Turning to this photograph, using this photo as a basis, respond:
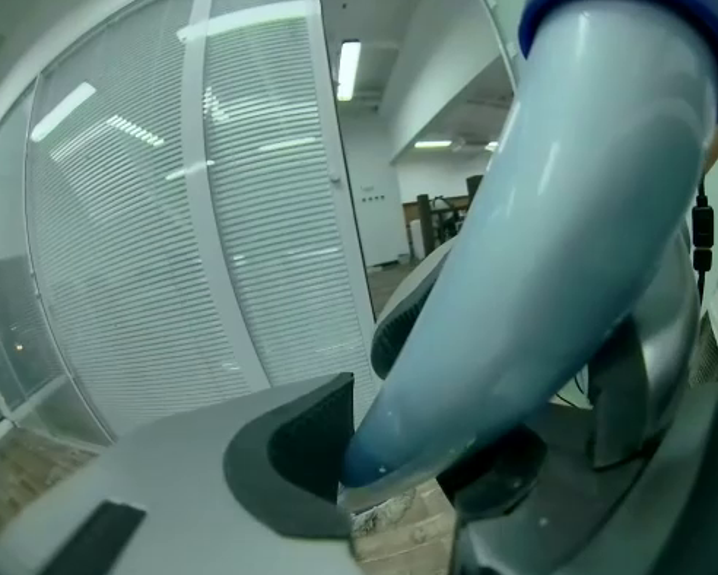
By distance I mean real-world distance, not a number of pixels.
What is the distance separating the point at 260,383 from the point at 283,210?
669mm

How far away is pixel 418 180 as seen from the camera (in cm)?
455.3

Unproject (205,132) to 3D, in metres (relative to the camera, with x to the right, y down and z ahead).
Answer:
(-0.533, -0.505, 0.564)

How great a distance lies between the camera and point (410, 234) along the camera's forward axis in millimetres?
4687

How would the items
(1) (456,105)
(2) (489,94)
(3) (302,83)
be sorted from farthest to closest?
(2) (489,94)
(1) (456,105)
(3) (302,83)

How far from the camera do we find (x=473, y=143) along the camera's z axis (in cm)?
449.5

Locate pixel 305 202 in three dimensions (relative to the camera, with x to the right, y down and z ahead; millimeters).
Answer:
(-178, -277, 685)

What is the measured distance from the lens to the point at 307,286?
764mm

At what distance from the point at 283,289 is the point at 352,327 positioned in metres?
0.285

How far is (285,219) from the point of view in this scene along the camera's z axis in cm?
69.2

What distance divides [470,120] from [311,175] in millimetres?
5737

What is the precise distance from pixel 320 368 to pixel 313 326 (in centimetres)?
18.8

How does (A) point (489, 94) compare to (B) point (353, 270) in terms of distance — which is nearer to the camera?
(B) point (353, 270)

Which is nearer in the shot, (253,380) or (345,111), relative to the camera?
(253,380)

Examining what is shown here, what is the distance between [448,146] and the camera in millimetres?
4433

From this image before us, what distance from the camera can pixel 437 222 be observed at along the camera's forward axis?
364.3 cm

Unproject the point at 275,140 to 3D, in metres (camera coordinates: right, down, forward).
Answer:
(-0.285, -0.472, 0.614)

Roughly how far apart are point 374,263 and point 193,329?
4.148m

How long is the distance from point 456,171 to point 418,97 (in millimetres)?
2738

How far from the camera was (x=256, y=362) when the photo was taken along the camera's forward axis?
807 mm

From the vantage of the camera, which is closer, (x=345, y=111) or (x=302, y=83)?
(x=302, y=83)

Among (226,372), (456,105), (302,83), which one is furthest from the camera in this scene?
(456,105)

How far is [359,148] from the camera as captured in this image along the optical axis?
13.143ft
